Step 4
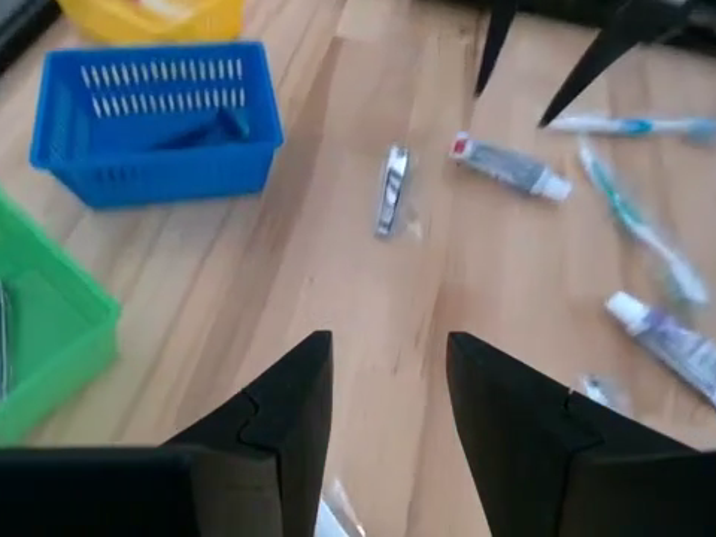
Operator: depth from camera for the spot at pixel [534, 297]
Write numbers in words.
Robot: thirty-four centimetres
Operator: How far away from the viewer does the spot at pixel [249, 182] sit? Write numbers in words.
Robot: thirty-five centimetres
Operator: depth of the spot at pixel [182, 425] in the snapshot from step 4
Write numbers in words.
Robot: twenty-seven centimetres
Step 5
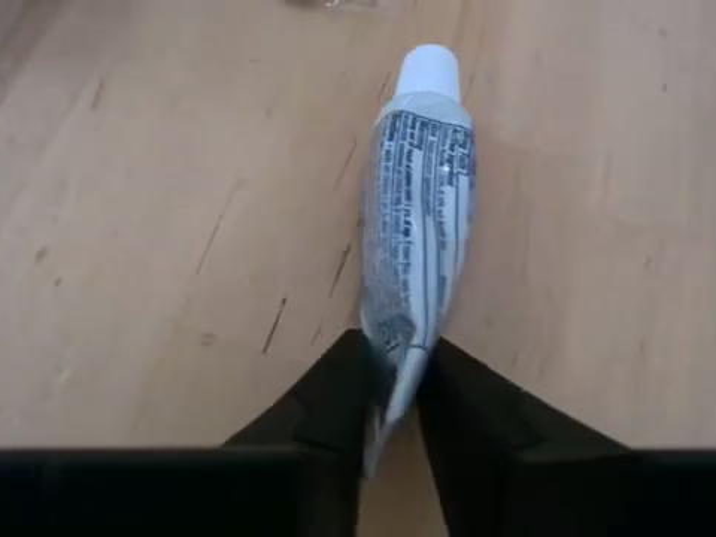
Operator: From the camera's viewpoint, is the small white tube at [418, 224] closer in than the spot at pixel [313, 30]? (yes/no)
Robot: yes
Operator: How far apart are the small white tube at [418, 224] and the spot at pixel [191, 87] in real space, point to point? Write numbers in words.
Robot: eight centimetres
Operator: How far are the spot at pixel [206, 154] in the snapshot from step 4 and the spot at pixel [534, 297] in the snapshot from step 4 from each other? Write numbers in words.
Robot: twenty-four centimetres
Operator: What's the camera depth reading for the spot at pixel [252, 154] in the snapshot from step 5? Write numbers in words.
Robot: twelve centimetres
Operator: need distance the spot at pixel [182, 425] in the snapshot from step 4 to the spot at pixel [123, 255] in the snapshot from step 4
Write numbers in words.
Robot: twelve centimetres
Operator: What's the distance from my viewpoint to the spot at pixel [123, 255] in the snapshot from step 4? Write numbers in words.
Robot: thirty-two centimetres
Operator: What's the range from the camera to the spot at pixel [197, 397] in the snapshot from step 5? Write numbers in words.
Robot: ten centimetres
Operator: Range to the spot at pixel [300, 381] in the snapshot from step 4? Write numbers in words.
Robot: eight centimetres
